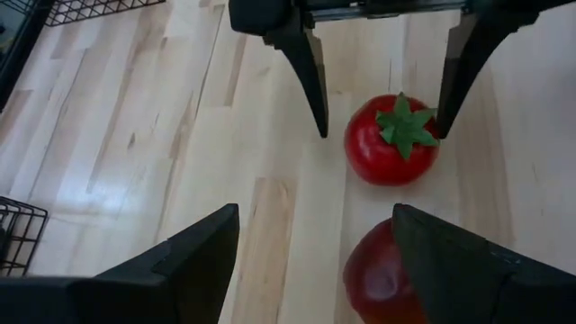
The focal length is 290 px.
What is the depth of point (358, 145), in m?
0.211
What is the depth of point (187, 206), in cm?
29.8
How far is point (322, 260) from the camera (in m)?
0.244
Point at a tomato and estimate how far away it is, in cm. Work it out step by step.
Position in the image: (394, 139)
Endpoints: (345, 139), (436, 139)
Apparent span = 436 - 345 = 91 px
Actual span ~ 6.3 cm
Distance = focal length * actual span / apparent span = 290 * 6.3 / 91 = 20.1 cm
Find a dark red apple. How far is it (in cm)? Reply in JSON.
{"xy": [378, 281], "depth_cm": 17.6}
